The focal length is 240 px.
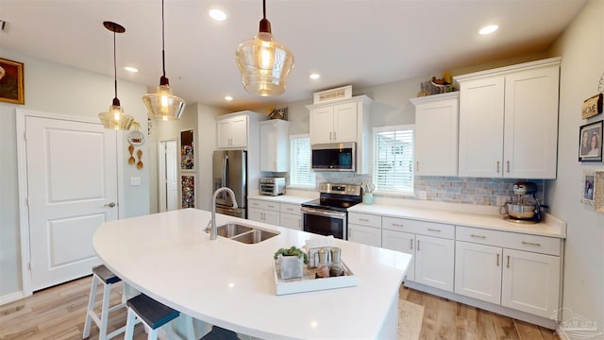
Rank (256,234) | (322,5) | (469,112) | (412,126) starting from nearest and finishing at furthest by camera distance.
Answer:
(322,5), (256,234), (469,112), (412,126)

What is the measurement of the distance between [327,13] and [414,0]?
24.6 inches

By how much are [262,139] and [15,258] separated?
3.37 m

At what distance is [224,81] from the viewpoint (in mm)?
3336

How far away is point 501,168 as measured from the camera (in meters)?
2.38

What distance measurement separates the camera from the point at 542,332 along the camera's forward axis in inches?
80.8

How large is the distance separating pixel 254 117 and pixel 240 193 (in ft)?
4.60

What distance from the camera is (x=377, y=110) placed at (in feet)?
11.3

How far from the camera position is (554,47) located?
2.25m

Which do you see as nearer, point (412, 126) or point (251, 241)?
point (251, 241)

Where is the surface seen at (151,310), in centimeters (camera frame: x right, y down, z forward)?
(-87, 81, 135)

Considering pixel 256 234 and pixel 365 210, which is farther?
pixel 365 210

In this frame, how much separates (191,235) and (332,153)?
225cm

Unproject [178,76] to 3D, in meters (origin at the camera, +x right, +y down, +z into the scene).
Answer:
(-1.63, -1.25, 3.12)

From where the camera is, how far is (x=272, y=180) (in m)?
4.27

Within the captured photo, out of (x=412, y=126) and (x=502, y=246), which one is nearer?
(x=502, y=246)

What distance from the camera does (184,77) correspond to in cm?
319

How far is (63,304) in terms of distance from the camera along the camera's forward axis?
2455mm

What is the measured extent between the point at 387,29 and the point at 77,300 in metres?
4.13

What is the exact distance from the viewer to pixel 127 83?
3348 millimetres

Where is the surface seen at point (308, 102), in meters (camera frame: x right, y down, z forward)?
(0.11, -1.21, 4.21)

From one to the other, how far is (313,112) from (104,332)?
10.8ft

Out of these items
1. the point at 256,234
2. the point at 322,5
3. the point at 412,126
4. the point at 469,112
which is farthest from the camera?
the point at 412,126
